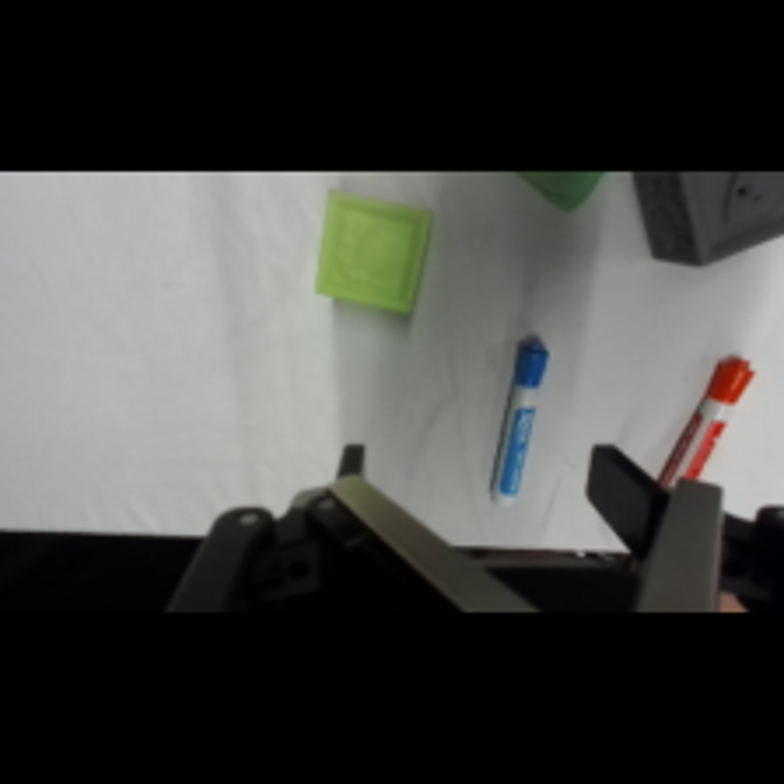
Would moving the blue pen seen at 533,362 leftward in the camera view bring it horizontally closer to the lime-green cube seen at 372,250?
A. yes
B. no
A
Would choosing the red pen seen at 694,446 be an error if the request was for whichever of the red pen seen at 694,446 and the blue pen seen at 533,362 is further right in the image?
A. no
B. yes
A
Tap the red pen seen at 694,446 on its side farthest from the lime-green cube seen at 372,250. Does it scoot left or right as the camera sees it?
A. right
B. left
B
